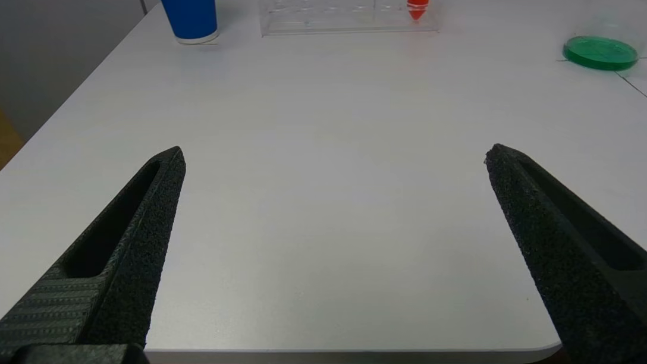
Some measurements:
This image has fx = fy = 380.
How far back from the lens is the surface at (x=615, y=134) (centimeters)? 35.9 centimeters
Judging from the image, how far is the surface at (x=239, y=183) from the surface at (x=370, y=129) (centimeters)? 13.6 centimeters
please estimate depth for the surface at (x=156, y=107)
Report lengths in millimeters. 405 millimeters
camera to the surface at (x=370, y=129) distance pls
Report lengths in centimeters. 36.9 centimeters
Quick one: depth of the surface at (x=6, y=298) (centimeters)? 24.4 centimeters
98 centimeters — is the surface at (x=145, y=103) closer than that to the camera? Yes
